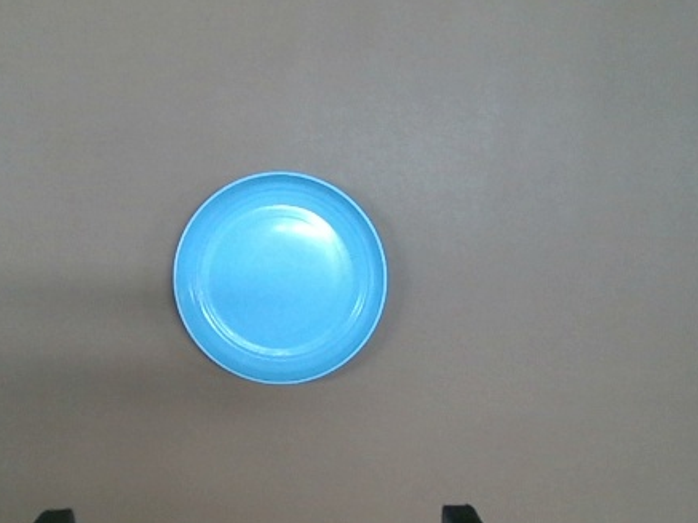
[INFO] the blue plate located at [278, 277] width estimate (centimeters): 19.7
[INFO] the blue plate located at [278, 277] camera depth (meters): 0.589
